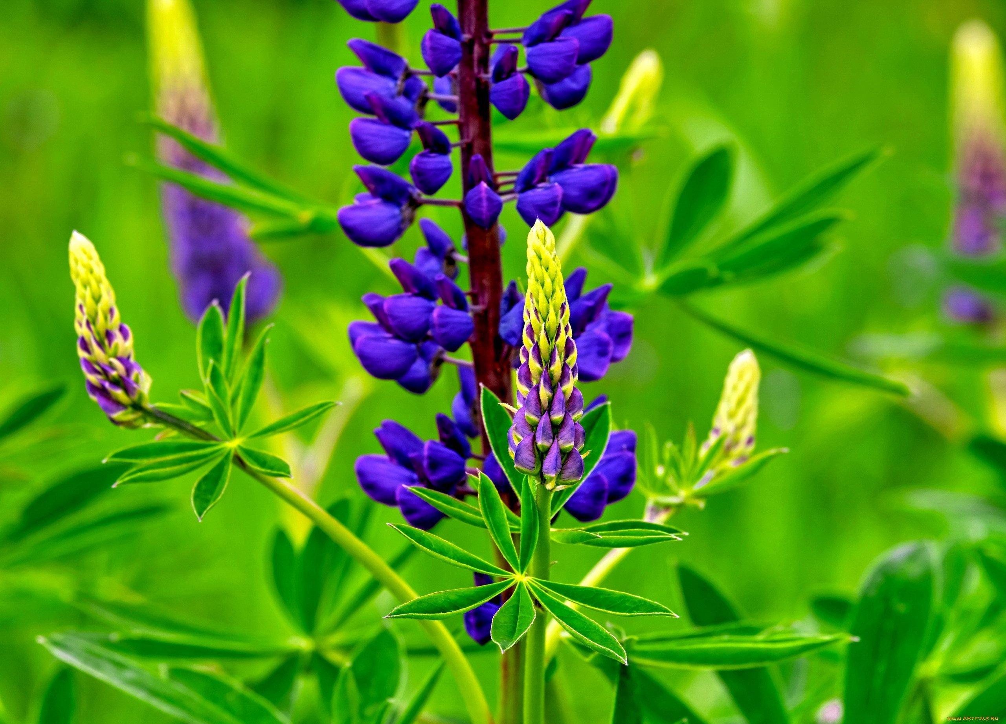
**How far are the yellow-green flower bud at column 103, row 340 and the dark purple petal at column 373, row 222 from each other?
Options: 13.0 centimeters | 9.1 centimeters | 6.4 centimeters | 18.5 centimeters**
6.4 centimeters

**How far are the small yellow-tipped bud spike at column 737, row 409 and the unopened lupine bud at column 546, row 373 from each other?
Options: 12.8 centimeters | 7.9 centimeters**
7.9 centimeters

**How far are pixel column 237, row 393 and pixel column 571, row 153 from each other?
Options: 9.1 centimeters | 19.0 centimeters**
9.1 centimeters

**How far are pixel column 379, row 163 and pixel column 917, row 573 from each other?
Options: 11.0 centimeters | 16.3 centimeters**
16.3 centimeters

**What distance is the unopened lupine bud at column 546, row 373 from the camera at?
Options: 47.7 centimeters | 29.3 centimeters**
29.3 centimeters

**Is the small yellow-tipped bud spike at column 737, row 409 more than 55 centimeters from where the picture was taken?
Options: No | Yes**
No

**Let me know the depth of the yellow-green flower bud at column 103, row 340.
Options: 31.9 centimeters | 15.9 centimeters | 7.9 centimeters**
31.9 centimeters

